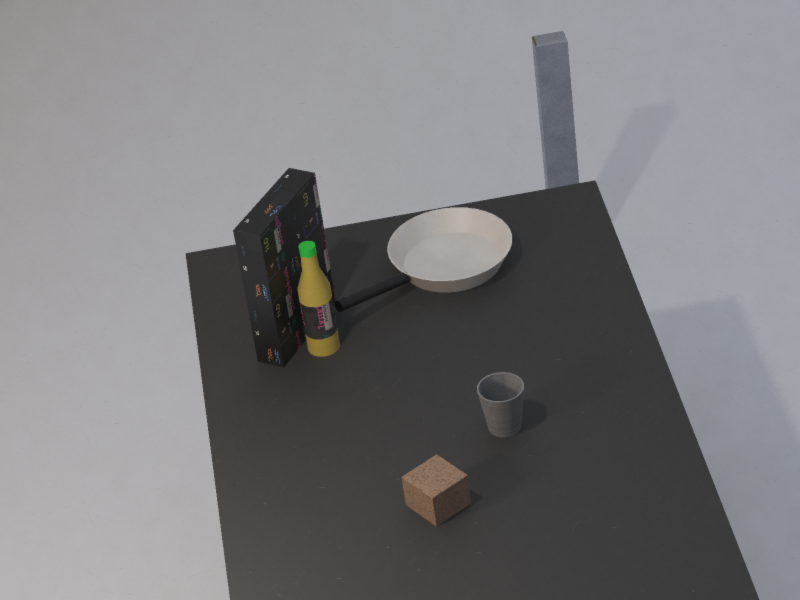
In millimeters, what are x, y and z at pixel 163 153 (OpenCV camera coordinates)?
(-625, -387, 6268)

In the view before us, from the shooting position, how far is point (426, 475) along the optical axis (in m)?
3.973

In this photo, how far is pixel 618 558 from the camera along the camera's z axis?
3.854 m

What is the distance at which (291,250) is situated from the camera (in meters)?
4.294

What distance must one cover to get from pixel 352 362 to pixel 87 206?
6.348ft

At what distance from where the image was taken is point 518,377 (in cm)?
411.3

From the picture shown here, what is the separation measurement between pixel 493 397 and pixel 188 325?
164.6 cm

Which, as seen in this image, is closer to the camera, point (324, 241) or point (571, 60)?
point (324, 241)

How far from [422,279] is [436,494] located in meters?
0.632

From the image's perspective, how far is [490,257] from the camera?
14.931ft

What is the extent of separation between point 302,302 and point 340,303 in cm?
9.2

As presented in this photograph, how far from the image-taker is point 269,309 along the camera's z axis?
168.48 inches

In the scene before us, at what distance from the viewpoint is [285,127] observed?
248.13 inches

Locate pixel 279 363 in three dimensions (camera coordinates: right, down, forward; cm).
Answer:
(-22.1, 11.7, 435.4)

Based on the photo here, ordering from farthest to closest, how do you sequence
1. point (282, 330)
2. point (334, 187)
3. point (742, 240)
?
point (334, 187)
point (742, 240)
point (282, 330)

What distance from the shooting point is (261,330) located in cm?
432.3

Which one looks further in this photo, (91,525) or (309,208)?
(91,525)
